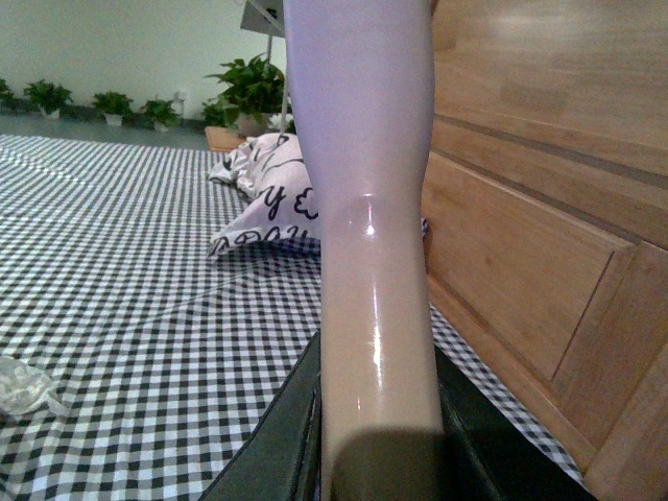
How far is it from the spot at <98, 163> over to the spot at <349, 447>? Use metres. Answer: 1.400
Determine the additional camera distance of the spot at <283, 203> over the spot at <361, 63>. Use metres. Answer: 0.705
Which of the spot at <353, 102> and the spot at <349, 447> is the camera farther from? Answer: spot at <353, 102>
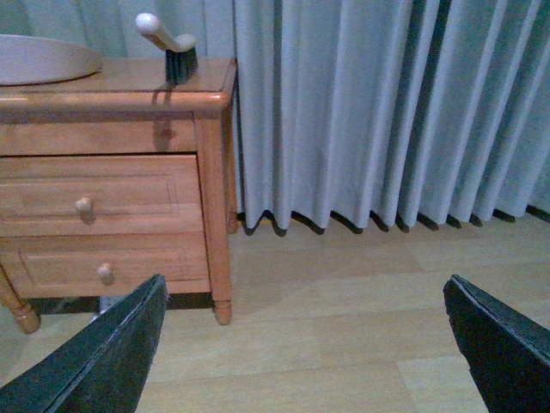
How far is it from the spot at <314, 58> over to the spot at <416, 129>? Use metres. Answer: 0.333
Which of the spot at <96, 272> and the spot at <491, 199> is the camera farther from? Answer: spot at <491, 199>
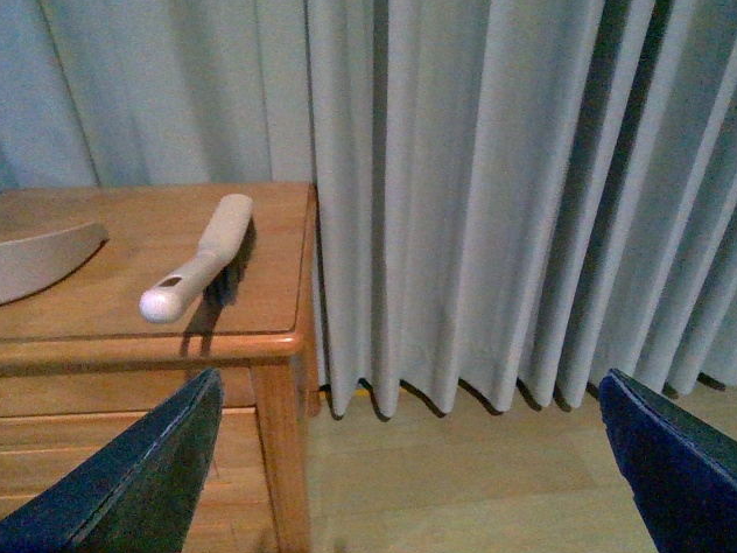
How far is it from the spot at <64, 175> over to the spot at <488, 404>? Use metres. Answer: 0.924
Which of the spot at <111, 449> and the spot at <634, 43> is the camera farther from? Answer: spot at <634, 43>
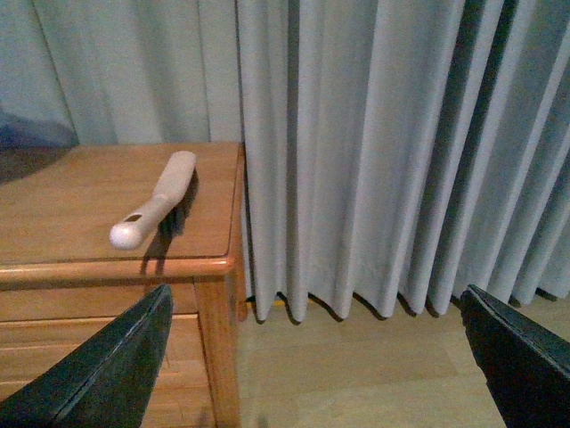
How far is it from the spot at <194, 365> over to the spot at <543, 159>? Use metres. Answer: 0.806
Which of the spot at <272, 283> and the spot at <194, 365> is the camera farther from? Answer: spot at <272, 283>
